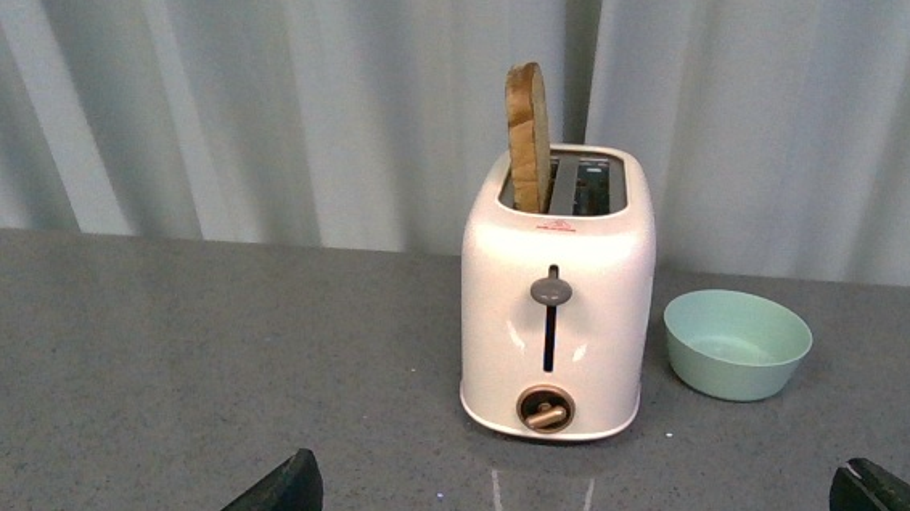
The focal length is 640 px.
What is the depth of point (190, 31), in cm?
62.4
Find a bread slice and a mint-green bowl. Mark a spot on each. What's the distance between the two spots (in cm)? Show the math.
Bread slice: at (526, 158), depth ~ 42.7 cm
Mint-green bowl: at (738, 344), depth ~ 58.3 cm
Difference across the image ~ 23.2 cm
Depth difference = 58.3 - 42.7 = 15.6 cm
Distance = sqrt(difference across the image**2 + depth difference**2) = sqrt(23.2**2 + 15.6**2) = 28.0 cm
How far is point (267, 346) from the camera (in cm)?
57.2
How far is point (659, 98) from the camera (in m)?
0.63
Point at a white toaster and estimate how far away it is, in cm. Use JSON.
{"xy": [558, 317], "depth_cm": 39.3}
